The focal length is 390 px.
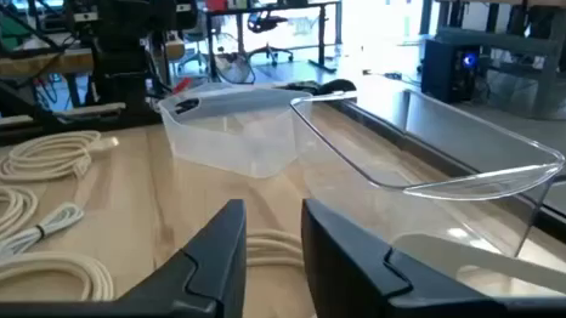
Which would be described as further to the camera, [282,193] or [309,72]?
[309,72]

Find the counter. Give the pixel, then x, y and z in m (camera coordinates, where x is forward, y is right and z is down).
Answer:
(137,174), at (0.528, -0.200, 0.021)

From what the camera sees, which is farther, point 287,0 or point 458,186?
point 287,0

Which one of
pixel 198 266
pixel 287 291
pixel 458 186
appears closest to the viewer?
pixel 198 266

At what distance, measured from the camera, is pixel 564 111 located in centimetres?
306.1

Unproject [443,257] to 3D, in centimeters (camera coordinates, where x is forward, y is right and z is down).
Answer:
(29.7, 11.5, 7.1)

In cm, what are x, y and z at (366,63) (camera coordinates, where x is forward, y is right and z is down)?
(440.1, 89.4, -104.0)

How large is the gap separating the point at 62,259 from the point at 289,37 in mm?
4365

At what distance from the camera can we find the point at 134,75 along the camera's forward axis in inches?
26.45

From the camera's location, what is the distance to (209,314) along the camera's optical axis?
0.051 metres

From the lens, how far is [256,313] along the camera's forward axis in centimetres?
30.3

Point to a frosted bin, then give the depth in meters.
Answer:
[230,130], 0.555 meters

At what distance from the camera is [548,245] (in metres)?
0.376

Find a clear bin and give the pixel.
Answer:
(442, 162)

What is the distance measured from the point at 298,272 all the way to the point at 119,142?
42.3 cm

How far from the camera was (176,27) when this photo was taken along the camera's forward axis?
1.844ft

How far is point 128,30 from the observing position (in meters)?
0.515

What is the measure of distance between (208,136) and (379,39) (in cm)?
458.7

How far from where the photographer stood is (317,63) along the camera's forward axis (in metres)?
4.470

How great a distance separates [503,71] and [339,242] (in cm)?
369.9
